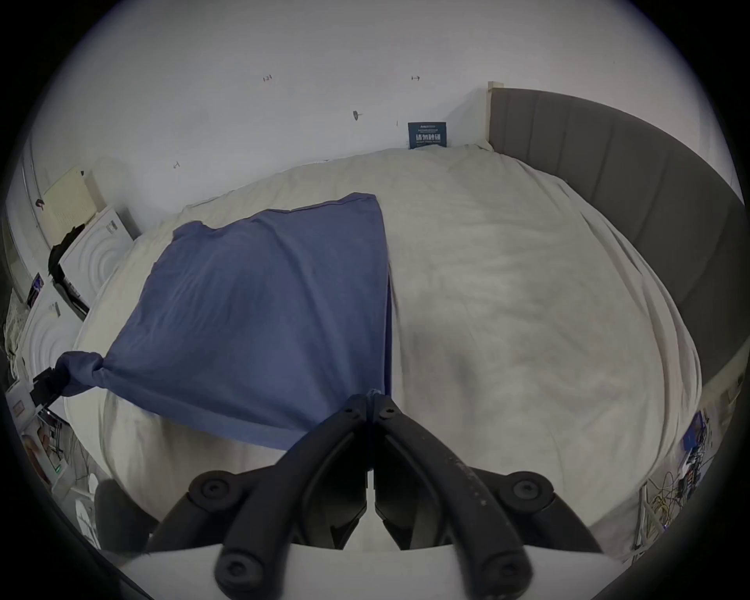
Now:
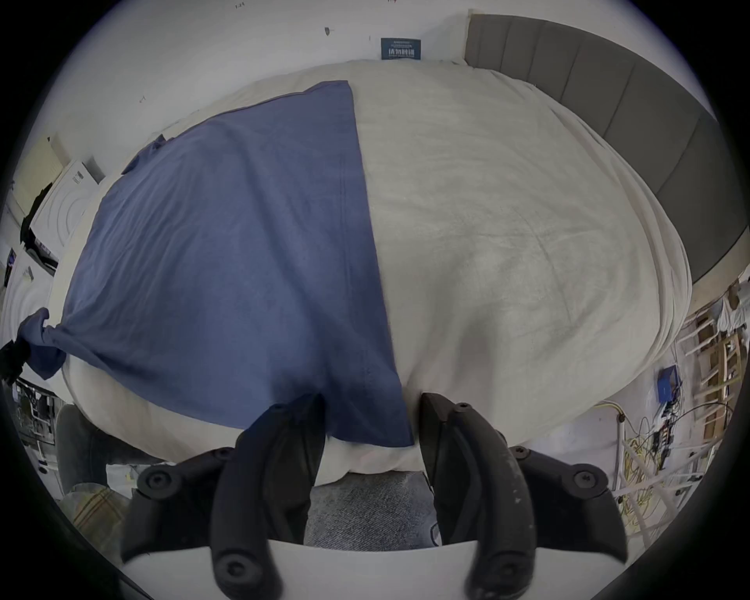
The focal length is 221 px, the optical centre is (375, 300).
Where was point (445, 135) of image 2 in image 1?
[496, 332]
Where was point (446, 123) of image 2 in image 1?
[496, 306]
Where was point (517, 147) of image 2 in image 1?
[559, 326]
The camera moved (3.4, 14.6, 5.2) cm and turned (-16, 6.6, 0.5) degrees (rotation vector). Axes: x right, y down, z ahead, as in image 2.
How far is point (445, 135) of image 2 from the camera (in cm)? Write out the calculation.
Match in image 1: (496, 332)
Lens distortion: too large to triangulate
Depth ≈ 18.7 cm
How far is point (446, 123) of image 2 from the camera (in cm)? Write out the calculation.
Match in image 1: (496, 306)
Lens distortion: too large to triangulate
Depth ≈ 19.9 cm
